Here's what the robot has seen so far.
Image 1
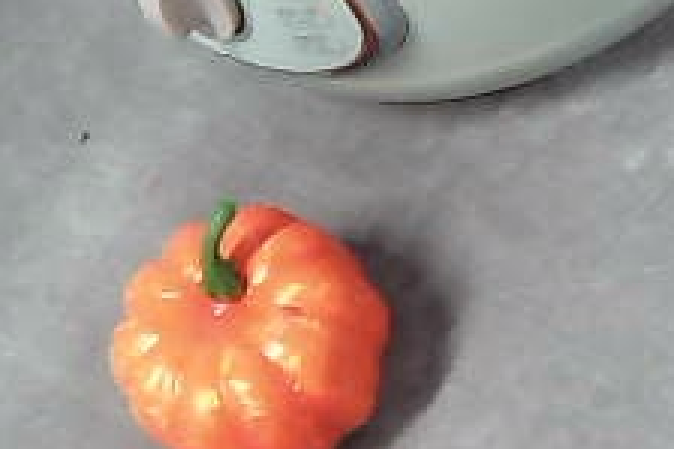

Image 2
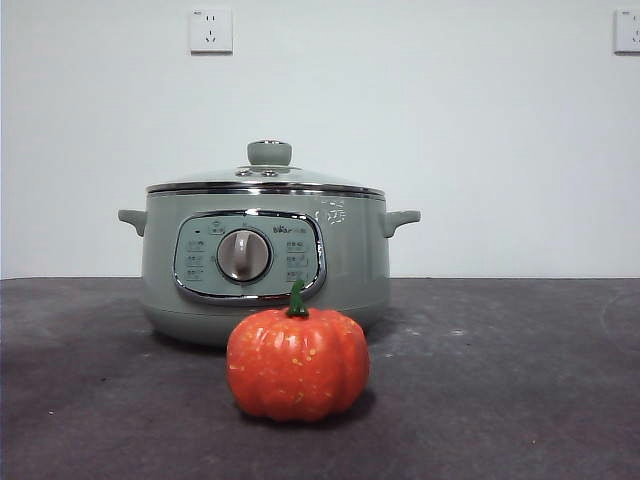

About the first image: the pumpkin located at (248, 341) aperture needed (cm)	8
